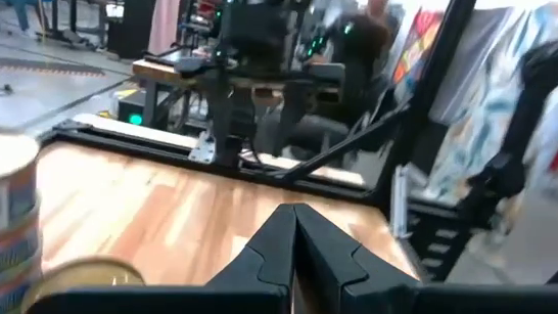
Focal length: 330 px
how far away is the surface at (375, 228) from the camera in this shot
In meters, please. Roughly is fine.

0.70 m.

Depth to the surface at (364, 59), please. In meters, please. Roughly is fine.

2.16 m.

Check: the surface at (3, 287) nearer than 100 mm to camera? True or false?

False.

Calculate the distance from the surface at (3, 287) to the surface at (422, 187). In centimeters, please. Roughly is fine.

407 cm.

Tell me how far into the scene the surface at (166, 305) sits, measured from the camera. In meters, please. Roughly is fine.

0.03 m.

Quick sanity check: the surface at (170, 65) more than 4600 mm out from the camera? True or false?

False.

